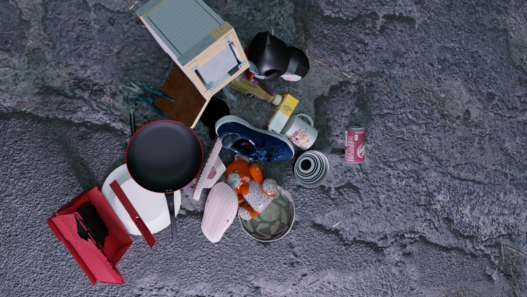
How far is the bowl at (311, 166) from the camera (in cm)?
120.7
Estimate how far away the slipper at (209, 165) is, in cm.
112.0
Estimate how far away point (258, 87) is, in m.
1.095
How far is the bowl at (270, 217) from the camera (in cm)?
118.1
